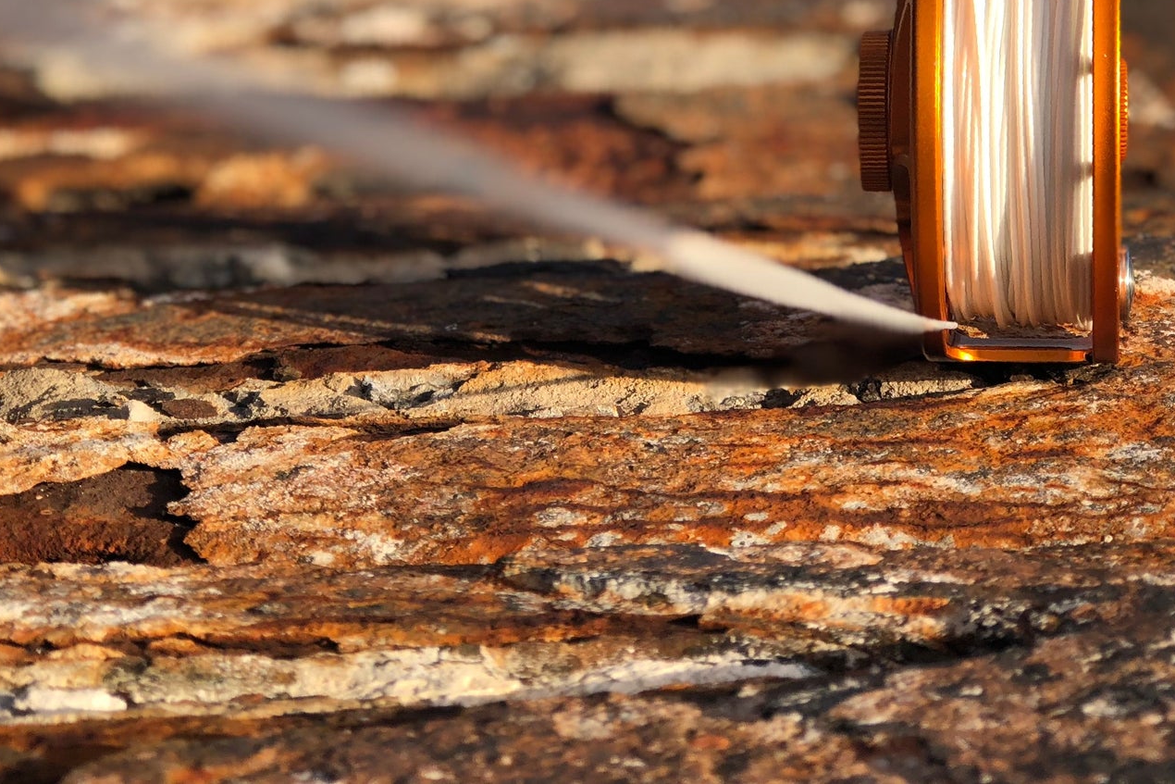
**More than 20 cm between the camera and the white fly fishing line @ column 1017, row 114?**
Yes.

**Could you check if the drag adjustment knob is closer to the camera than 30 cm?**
No.

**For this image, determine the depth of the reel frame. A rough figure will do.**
49 cm.

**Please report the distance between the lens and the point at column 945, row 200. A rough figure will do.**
That's 50 cm.

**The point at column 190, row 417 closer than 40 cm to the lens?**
No.

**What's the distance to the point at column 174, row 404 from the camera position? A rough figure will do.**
Around 52 cm.

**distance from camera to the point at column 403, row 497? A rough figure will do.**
It's about 47 cm away.

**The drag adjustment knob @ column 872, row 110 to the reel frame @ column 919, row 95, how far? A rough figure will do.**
Around 3 cm, point to point.

